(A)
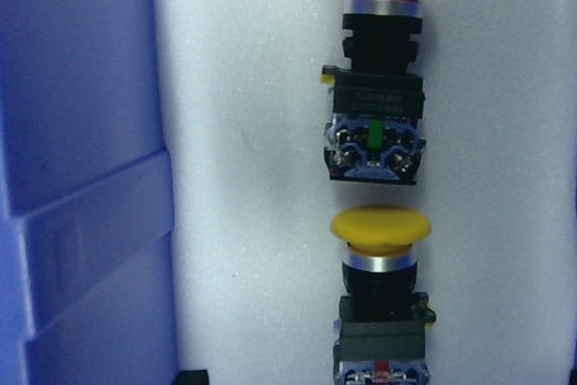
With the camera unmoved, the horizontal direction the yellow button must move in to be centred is left.
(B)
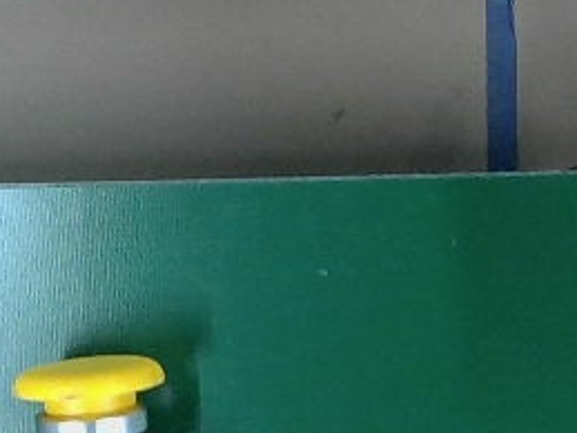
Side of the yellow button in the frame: left.
